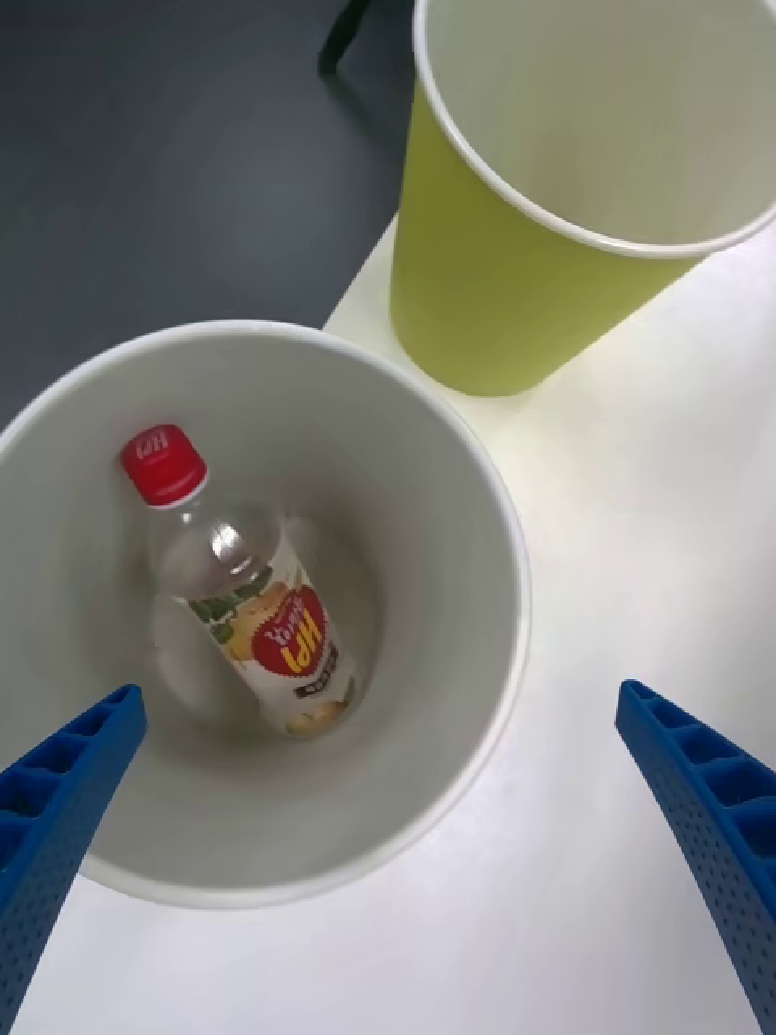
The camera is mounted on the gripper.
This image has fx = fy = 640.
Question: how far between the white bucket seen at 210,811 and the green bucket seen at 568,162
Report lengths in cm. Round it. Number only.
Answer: 47

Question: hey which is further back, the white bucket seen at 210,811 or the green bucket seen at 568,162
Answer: green bucket

